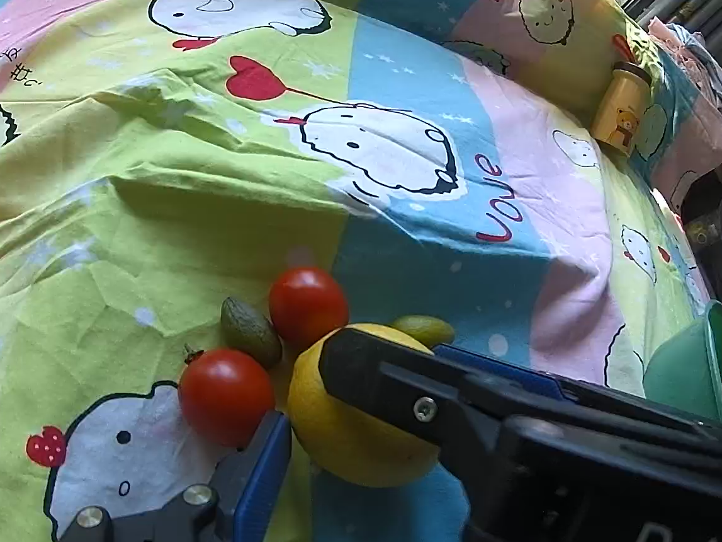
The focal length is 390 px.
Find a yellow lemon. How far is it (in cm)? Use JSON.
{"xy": [352, 444], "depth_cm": 10.6}
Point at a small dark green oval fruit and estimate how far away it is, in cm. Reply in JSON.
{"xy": [247, 330], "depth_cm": 13.1}
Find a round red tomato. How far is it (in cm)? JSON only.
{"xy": [226, 393], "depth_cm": 11.1}
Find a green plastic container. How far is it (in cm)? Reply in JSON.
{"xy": [691, 373], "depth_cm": 18.8}
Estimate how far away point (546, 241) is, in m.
0.214
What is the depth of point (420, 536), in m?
0.140
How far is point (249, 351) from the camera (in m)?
0.130
